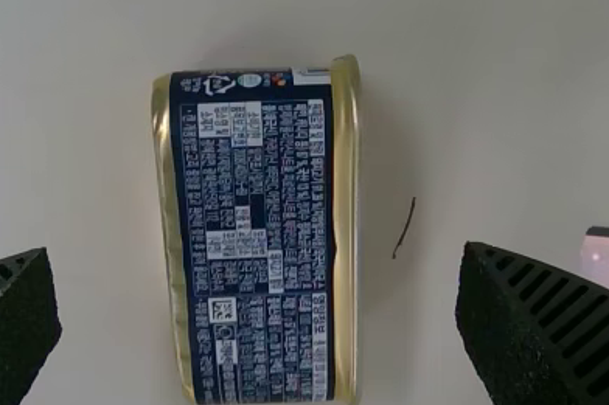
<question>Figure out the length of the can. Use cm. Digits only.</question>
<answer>8.9</answer>
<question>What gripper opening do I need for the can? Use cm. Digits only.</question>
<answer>4.9</answer>
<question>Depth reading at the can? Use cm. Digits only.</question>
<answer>14.8</answer>
